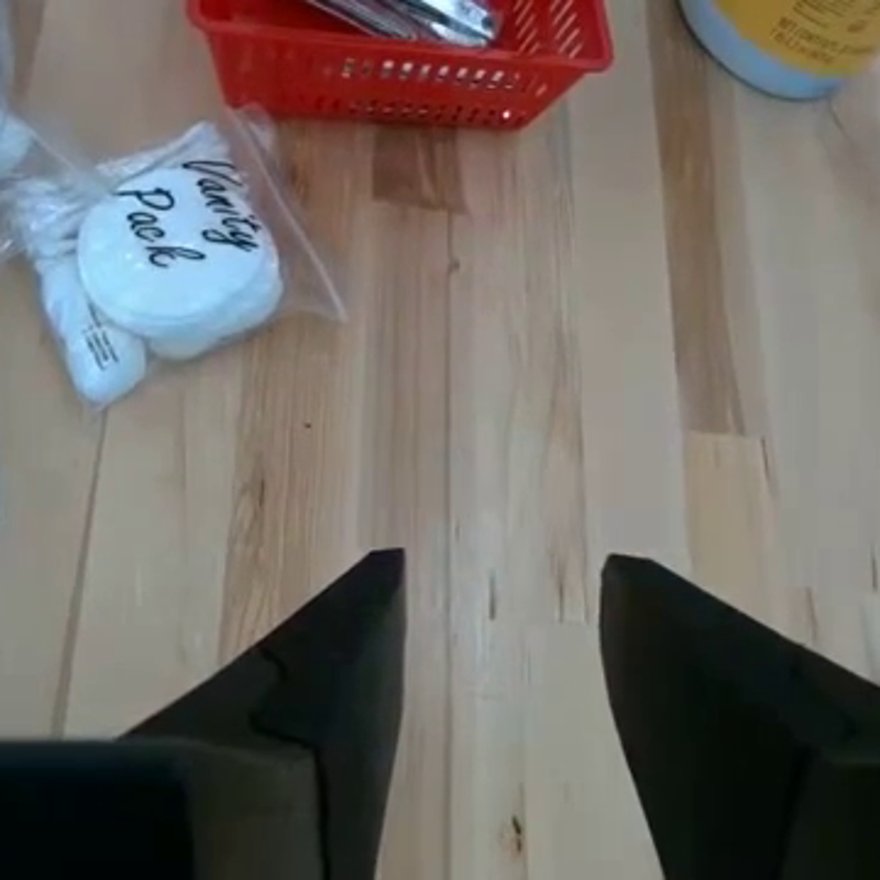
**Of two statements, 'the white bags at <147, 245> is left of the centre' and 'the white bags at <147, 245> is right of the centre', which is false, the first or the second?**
The second.

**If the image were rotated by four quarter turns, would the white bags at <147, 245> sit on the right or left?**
Left.

